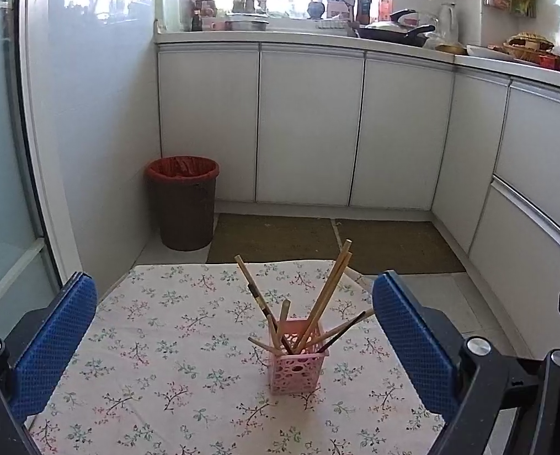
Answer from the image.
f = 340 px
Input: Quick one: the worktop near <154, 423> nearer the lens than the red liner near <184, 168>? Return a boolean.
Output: True
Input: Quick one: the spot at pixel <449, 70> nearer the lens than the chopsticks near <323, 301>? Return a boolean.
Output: False
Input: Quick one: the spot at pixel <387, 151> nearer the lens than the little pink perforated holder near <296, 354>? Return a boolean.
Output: False
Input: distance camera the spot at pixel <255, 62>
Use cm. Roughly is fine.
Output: The spot at pixel <255, 62> appears at a camera distance of 114 cm.
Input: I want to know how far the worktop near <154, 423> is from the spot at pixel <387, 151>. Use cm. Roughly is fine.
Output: The worktop near <154, 423> and the spot at pixel <387, 151> sit about 125 cm from each other.
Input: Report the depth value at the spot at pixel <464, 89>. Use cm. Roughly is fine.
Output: From the lens, the spot at pixel <464, 89> is about 110 cm away.
